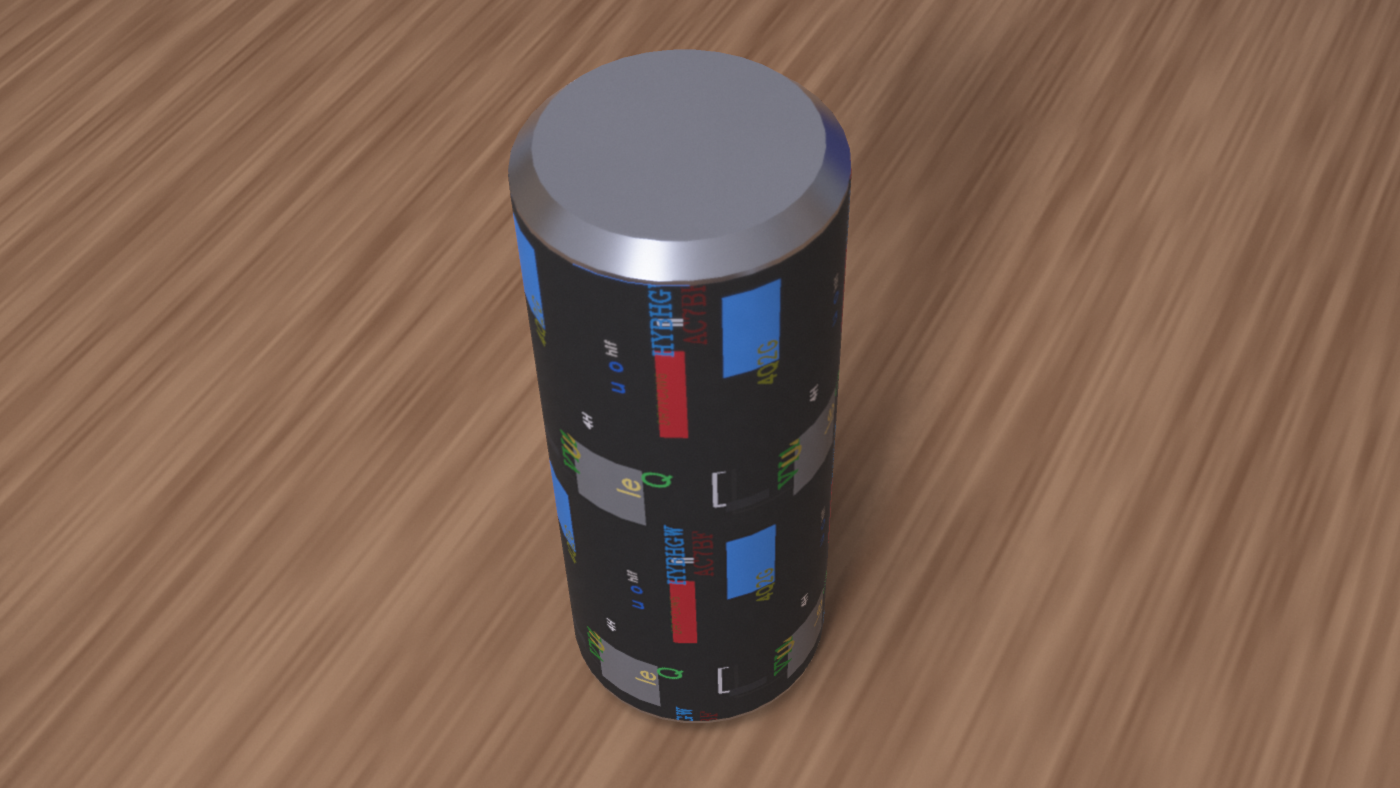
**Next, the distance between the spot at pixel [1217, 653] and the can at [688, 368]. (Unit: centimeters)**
15.6 cm

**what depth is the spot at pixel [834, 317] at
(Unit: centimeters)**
26.3 cm

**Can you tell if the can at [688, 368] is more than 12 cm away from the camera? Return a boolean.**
True

